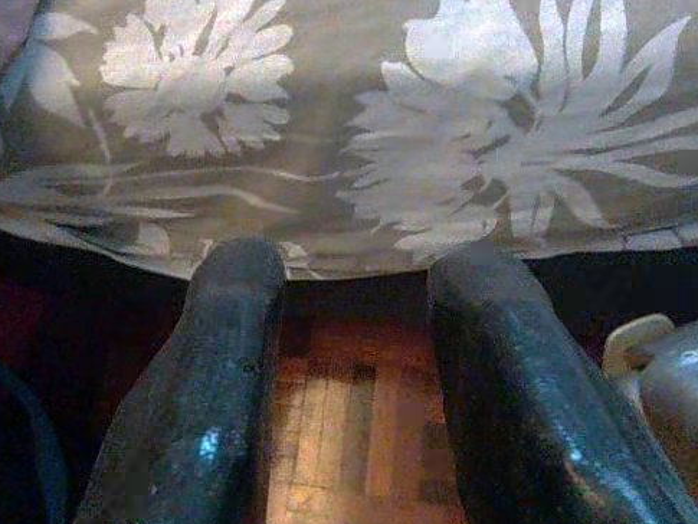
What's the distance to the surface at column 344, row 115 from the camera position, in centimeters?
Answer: 28.4 cm
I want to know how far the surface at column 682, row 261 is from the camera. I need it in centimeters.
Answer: 38.3 cm
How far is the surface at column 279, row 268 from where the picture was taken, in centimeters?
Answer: 9.2 cm
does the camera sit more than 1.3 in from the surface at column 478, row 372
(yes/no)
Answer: yes
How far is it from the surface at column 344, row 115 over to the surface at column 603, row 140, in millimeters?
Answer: 121 mm
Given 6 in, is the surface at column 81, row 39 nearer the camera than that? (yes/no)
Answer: no
